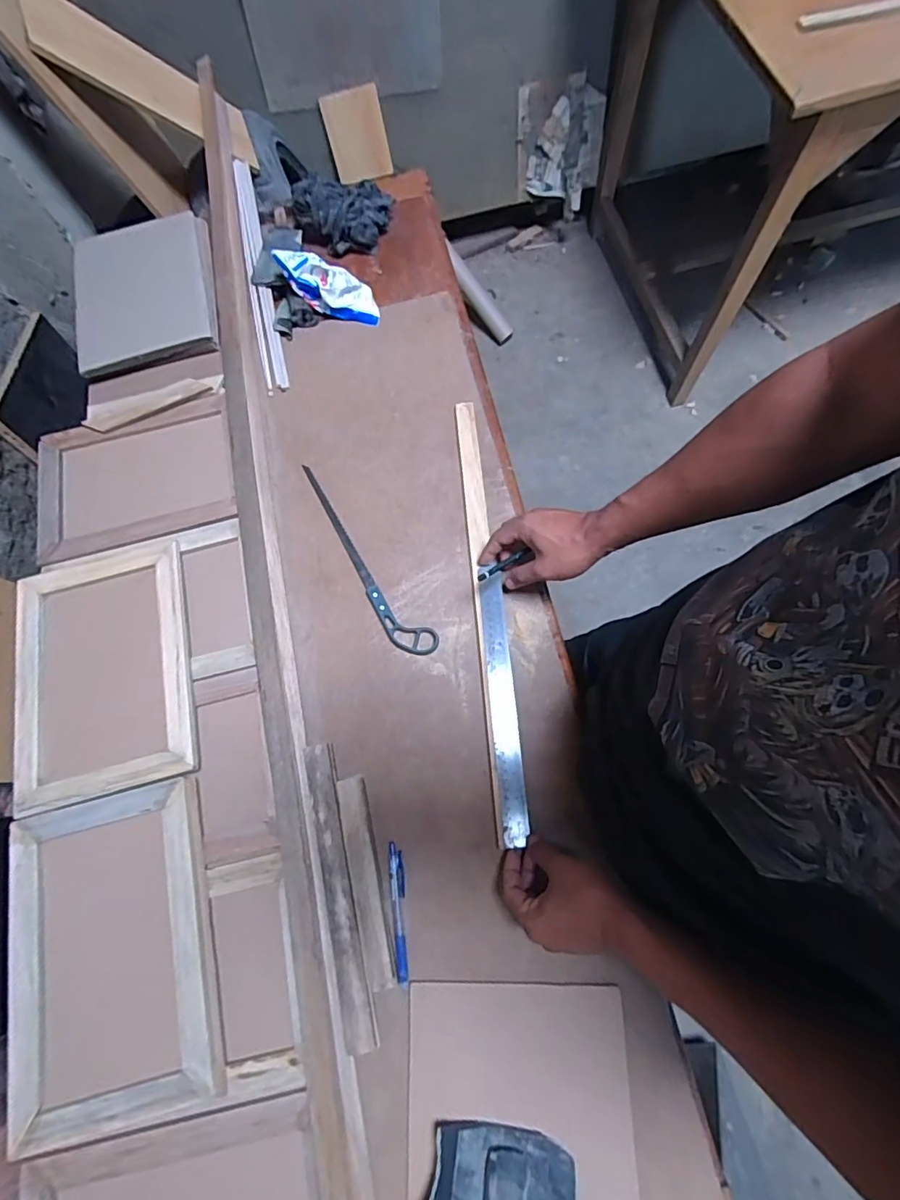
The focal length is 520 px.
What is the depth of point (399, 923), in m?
0.548
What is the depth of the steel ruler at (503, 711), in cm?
61.2
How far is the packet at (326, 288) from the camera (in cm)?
80.7
